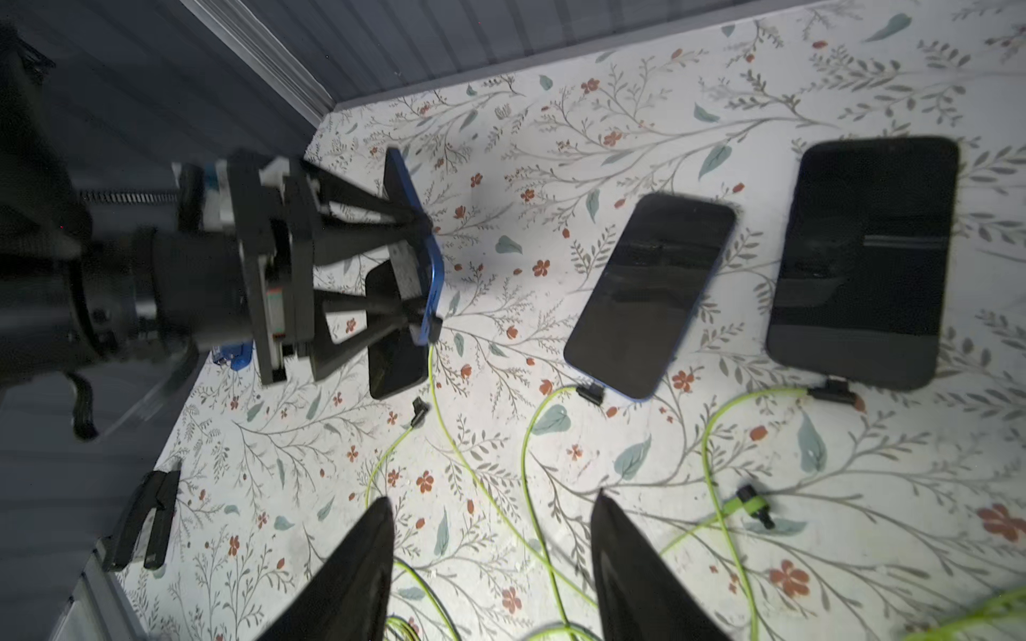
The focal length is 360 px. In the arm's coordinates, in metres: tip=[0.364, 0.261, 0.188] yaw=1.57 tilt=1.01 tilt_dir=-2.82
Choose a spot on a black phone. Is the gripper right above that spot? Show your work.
Black phone: pixel (632, 323)
Where the gripper would land: (618, 515)
Gap right in the image ~ 0.028 m
Gap up in the image ~ 0.117 m
Image right, in the arm's axes = (cos(yaw), sin(yaw)) = (cos(1.57), sin(1.57)) = (0.001, 1.000)
Image up, in the arm's axes = (-sin(yaw), cos(yaw)) = (-1.000, 0.001)
Move = gap right * image right + gap up * image up = 0.028 * (0.001, 1.000) + 0.117 * (-1.000, 0.001) = (-0.117, 0.028) m
New position = tip + move = (0.364, 0.261) + (-0.117, 0.028) = (0.247, 0.289) m
Length of the move = sqrt((-0.117)**2 + 0.028**2) = 0.120 m
Lined up (within 0.02 m)? 0.120 >= 0.02, so no
